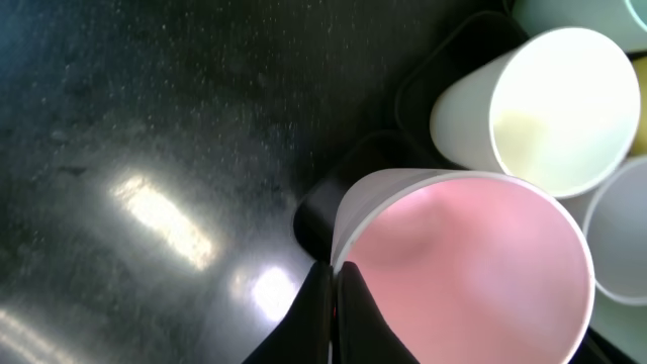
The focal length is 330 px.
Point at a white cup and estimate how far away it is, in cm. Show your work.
Location: (536, 117)
Edges: (505, 55), (582, 192)
Span in pixels = sqrt((582 - 505)^2 + (192 - 55)^2) = 157 px
True span: about 7.4 cm
Distance = focal length * true span / span in pixels = 330 * 7.4 / 157 = 15.6 cm
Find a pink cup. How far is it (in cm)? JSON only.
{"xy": [470, 256], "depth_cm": 13.1}
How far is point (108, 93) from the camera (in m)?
0.203
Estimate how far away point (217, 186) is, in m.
0.218
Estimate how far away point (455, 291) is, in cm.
13.0
